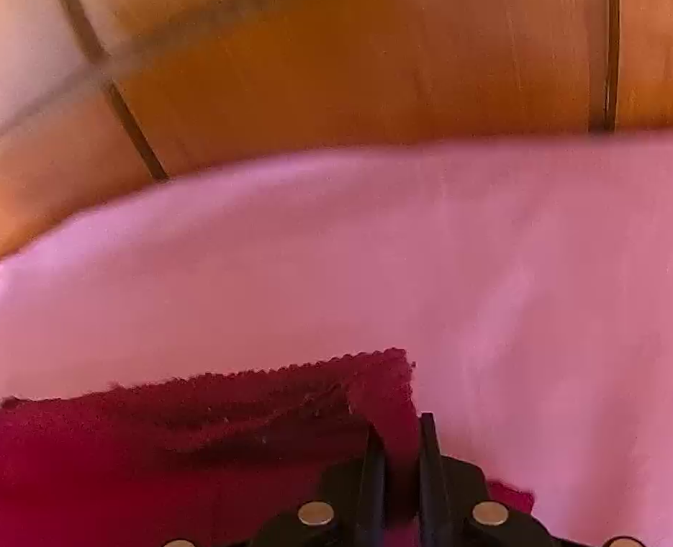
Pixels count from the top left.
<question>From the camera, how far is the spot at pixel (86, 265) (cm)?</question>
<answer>34.4 centimetres</answer>
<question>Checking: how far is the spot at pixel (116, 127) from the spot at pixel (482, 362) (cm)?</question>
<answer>35.7 centimetres</answer>
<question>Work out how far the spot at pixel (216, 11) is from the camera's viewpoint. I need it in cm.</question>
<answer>27.3 centimetres</answer>
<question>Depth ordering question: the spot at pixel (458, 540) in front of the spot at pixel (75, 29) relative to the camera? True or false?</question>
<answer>true</answer>
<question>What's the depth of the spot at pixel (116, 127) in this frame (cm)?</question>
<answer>35.0 centimetres</answer>
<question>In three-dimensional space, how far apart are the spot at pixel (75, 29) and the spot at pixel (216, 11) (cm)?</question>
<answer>13.0 centimetres</answer>
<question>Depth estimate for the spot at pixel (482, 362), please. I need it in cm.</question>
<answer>17.4 centimetres</answer>
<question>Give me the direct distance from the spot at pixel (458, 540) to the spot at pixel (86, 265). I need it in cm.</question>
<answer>37.3 centimetres</answer>
